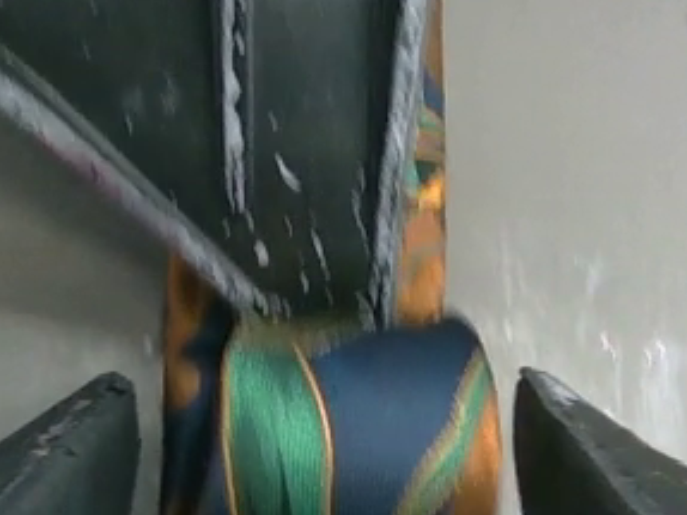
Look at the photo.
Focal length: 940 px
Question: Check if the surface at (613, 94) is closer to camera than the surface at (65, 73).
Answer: no

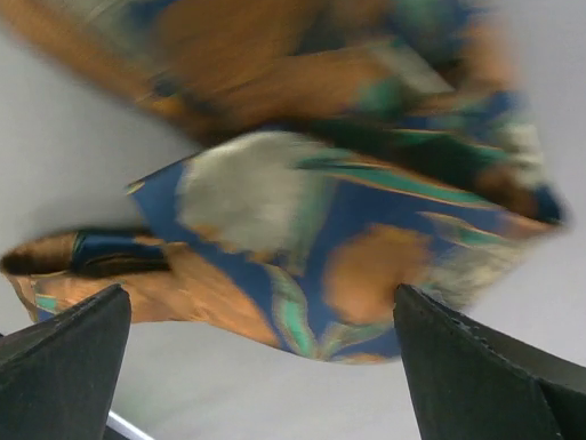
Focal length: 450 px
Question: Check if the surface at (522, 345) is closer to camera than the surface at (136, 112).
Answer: yes

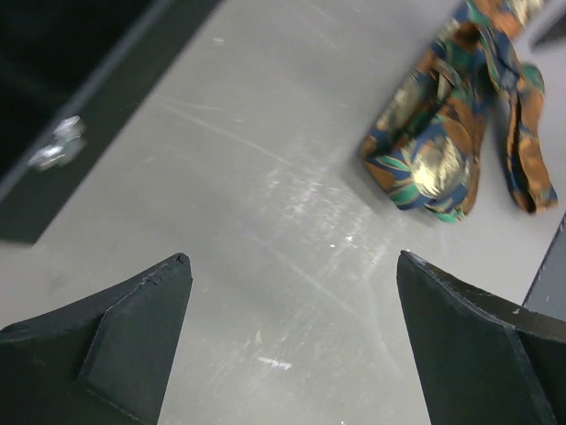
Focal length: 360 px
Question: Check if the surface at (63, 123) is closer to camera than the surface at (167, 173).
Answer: yes

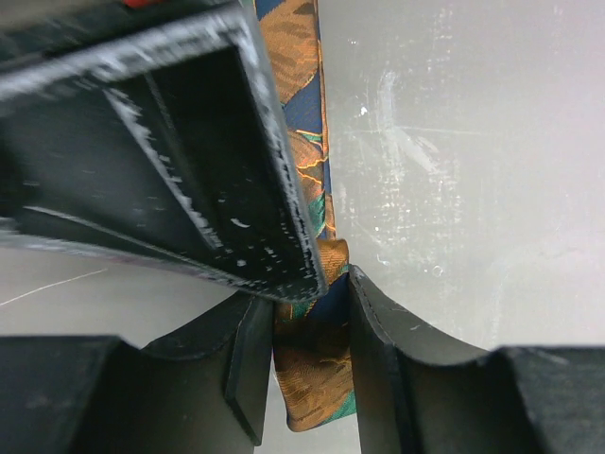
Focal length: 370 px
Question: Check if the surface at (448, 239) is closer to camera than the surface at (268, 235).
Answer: no

